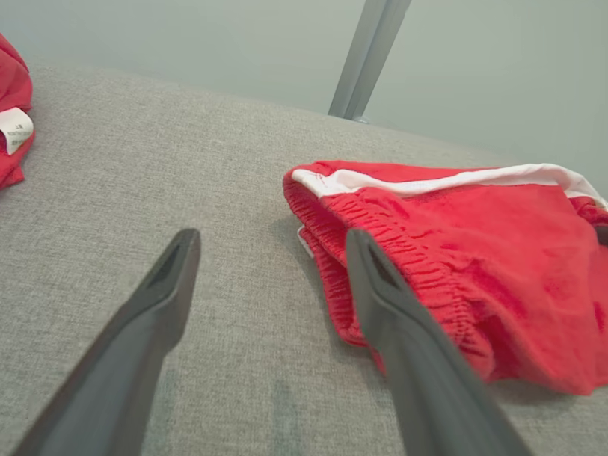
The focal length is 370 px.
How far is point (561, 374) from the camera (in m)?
0.15
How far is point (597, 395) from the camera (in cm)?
17.7
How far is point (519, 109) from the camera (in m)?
0.67
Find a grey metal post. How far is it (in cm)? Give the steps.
Location: (374, 38)
Opposite edges: (355, 30), (392, 45)
Size in pixels = √((392 − 355)² + (45 − 30)²) = 40 px
True size ≈ 6.9 cm
Depth = focal length × true size ÷ size in pixels = 370 × 6.9 ÷ 40 = 63.8 cm
